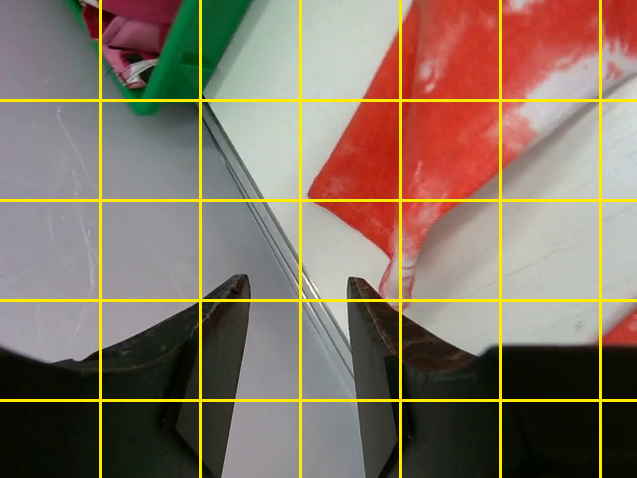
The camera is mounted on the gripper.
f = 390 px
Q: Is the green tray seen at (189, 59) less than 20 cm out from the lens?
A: no
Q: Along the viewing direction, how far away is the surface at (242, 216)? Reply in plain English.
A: The z-distance from the camera to the surface at (242, 216) is 39.6 cm.
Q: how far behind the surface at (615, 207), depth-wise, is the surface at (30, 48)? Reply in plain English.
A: The surface at (30, 48) is farther from the camera than the surface at (615, 207) by 12.1 cm.
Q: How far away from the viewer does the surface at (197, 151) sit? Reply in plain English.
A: Relative to the camera, the surface at (197, 151) sits at a depth of 40.0 cm.
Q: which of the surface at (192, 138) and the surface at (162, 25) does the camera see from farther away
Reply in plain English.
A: Of the surface at (192, 138) and the surface at (162, 25), the one farther from the camera is the surface at (192, 138).
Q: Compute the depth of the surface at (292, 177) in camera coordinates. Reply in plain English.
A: The camera sees the surface at (292, 177) at a depth of 32.9 cm.
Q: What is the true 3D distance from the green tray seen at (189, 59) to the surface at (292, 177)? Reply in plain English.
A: The surface at (292, 177) lies at a distance from the green tray seen at (189, 59) of about 12.6 cm.
